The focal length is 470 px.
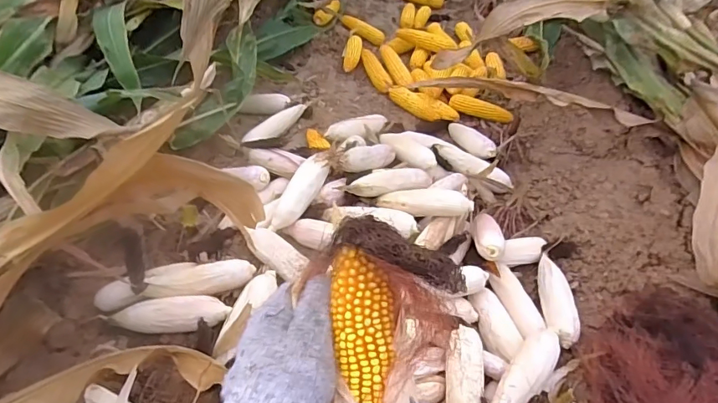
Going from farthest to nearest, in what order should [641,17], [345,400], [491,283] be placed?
1. [641,17]
2. [491,283]
3. [345,400]

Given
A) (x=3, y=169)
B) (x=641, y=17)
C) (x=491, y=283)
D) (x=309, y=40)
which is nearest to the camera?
(x=3, y=169)

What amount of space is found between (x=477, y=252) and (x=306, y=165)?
404 mm

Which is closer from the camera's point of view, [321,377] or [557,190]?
[321,377]

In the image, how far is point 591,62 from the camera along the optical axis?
4.579 ft

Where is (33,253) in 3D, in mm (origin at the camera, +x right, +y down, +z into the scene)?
(-413, 66, 600)

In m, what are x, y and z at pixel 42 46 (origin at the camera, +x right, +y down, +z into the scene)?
(-0.670, -0.328, 1.001)

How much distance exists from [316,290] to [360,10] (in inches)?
65.93

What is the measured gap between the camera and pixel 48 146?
98.1cm

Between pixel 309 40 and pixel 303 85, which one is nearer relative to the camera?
pixel 303 85

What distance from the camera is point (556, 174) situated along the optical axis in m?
1.19

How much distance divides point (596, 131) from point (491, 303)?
2.037 ft

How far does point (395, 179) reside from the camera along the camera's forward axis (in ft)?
3.37

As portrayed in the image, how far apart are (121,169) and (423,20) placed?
1.49 meters

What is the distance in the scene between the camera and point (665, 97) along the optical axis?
1.13 metres

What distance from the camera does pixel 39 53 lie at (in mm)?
988

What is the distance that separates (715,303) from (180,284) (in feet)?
3.17

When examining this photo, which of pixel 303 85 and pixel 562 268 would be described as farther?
pixel 303 85

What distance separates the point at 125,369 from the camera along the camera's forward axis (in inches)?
27.02

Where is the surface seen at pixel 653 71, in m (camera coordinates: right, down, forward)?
(0.755, -0.333, 1.211)

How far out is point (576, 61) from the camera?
1.47 meters

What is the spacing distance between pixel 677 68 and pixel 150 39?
52.90 inches

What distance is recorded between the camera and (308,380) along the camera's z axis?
11.05 inches
